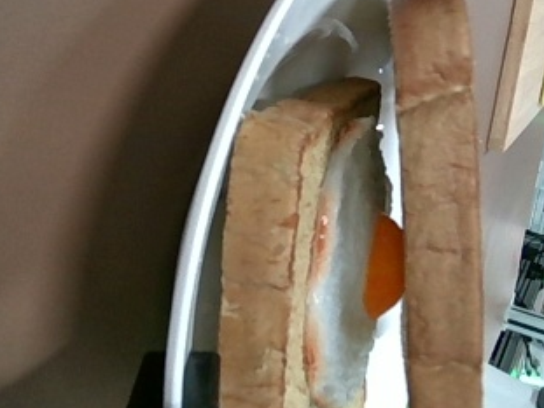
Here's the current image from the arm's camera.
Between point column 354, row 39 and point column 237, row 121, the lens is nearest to point column 237, row 121.
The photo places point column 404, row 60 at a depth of 16 cm.
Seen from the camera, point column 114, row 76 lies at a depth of 14 cm.
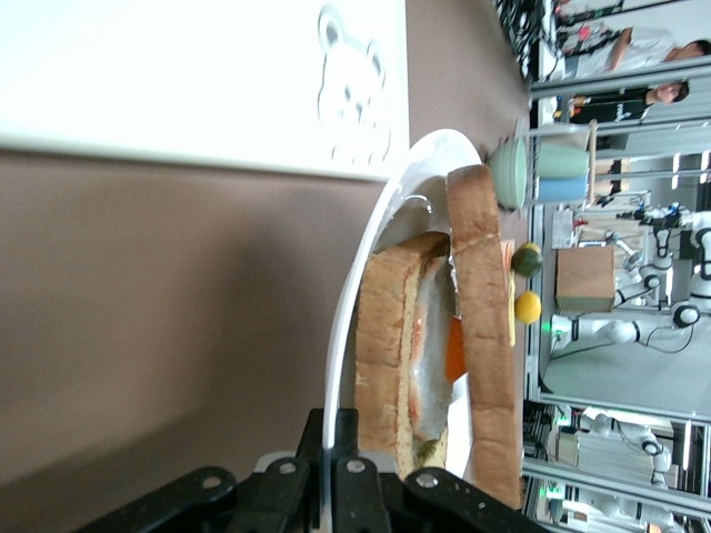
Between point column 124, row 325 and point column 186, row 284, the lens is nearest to point column 124, row 325.
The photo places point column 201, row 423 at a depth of 20 cm.
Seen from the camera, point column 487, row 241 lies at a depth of 16 cm.
